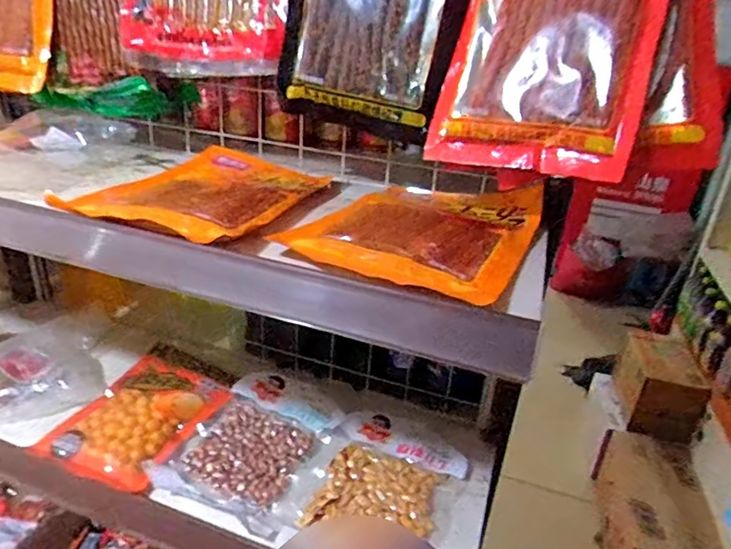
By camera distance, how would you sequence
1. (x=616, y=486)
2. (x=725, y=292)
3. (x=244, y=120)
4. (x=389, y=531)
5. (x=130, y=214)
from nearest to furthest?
(x=130, y=214)
(x=389, y=531)
(x=244, y=120)
(x=616, y=486)
(x=725, y=292)

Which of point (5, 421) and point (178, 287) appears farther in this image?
point (5, 421)

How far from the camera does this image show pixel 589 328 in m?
2.651

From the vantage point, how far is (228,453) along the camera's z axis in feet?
2.189

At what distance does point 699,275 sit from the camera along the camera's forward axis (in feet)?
6.399

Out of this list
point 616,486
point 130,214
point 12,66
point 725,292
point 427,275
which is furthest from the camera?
point 725,292

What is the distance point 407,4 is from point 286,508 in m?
0.578

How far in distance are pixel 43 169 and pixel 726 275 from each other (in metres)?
2.176

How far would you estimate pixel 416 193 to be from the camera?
0.646m

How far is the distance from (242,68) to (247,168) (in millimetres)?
124

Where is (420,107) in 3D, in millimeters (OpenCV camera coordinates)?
(62, -187, 579)

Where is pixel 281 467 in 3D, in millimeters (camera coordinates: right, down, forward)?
(-106, 246, 658)

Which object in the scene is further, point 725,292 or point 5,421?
point 725,292

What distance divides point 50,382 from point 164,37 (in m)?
0.480

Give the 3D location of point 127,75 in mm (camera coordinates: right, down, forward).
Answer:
(-309, -258, 671)

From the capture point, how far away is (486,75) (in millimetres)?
518

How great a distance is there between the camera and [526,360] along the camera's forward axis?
1.146 feet

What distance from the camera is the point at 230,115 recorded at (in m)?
0.873

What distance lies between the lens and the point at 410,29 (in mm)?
553

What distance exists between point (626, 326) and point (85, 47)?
8.482 ft

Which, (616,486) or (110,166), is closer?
(110,166)

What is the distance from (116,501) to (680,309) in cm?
200.4

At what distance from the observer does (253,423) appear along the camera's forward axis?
720 millimetres
